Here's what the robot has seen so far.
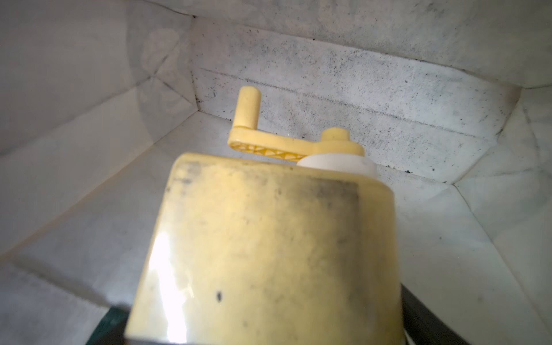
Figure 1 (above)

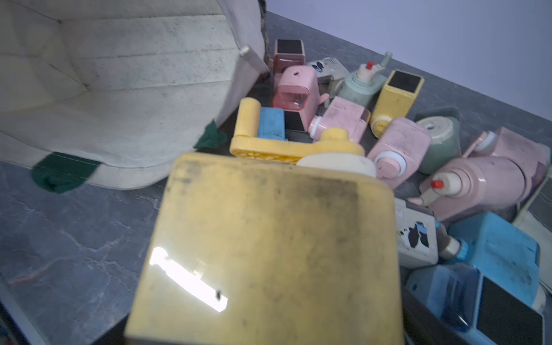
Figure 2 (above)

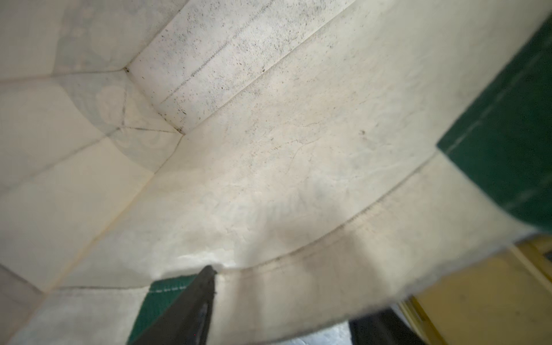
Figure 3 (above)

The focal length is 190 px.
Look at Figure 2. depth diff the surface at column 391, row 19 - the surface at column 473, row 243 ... 9.2 inches.
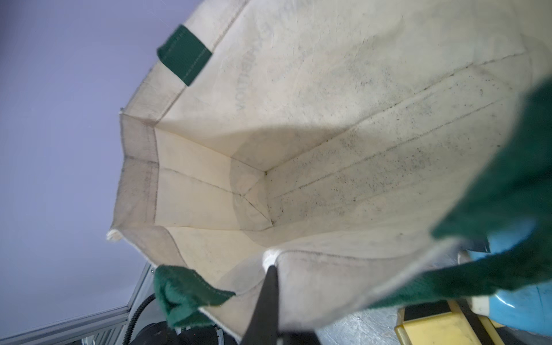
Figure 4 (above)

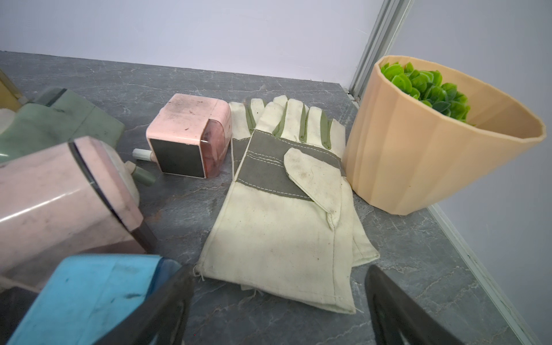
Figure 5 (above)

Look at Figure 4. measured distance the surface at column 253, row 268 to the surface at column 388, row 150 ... 7.7 inches.
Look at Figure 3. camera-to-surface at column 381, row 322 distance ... 2.5 inches.
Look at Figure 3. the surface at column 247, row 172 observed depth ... 4.7 inches.
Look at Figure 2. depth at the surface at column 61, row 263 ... 8.7 inches.
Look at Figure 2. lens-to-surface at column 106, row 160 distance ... 7.8 inches.
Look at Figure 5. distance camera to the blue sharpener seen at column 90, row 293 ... 3.5 inches.
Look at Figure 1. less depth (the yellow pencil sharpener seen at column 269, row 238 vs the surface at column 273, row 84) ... The yellow pencil sharpener seen at column 269, row 238.
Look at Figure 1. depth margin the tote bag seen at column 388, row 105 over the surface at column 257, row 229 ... 6.0 inches.
